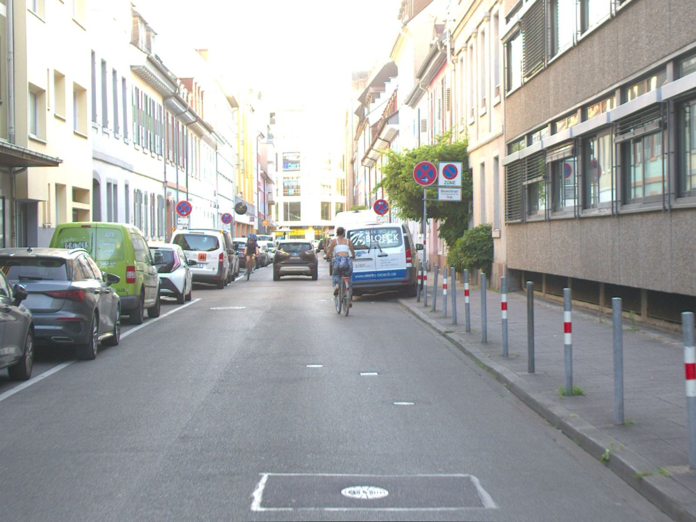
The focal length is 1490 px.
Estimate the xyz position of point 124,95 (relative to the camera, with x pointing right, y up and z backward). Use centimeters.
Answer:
(-746, 547, -4979)

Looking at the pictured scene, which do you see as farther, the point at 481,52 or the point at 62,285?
the point at 481,52

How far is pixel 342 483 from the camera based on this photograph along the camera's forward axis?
9.69 m

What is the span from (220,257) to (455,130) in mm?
11956

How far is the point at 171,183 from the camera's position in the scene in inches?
2513

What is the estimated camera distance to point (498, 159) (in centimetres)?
4167

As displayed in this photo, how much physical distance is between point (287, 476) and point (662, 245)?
39.6ft

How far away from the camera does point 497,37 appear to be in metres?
42.6

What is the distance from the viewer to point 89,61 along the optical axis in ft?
136

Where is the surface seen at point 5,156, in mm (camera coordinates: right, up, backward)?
(-6406, 1948, -27944)

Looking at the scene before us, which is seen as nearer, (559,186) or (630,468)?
(630,468)

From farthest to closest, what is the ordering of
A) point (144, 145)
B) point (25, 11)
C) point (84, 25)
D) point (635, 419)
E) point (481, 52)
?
point (144, 145), point (481, 52), point (84, 25), point (25, 11), point (635, 419)

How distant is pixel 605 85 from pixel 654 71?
12.5ft

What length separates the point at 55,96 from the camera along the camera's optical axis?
35839 millimetres

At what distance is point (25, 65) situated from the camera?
33197mm

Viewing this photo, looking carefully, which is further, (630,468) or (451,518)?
(630,468)

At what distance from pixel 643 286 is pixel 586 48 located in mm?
6046

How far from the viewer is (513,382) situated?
15.9 meters

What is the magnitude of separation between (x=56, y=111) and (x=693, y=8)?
804 inches

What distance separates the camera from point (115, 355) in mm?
20010

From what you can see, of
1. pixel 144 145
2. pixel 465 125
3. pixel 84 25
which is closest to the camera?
pixel 84 25

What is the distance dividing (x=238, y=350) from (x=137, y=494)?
1151 cm

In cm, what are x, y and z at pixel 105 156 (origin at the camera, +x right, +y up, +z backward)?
(-714, 305, -4401)
